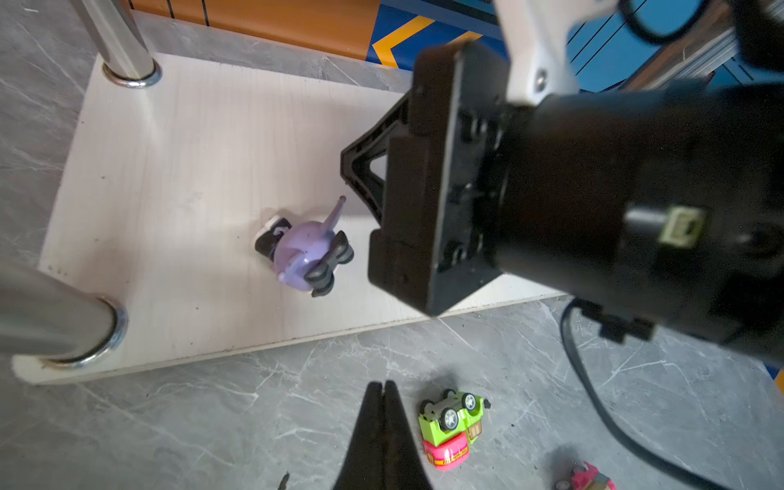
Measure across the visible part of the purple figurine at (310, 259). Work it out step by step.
Physical size ≈ 3.6 cm
Edge pixels: (300, 224), (321, 295)
Apparent size = sqrt((321 - 300)^2 + (295 - 224)^2) = 74 px
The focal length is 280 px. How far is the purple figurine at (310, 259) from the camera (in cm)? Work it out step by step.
Distance from the camera = focal length * physical size / apparent size = 280 * 3.6 / 74 = 13.6 cm
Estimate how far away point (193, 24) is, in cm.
31.1
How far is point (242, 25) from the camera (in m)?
0.344
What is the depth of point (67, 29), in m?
0.252
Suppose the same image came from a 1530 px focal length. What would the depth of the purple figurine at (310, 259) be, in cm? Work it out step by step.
Distance from the camera = focal length * physical size / apparent size = 1530 * 3.6 / 74 = 74.4 cm
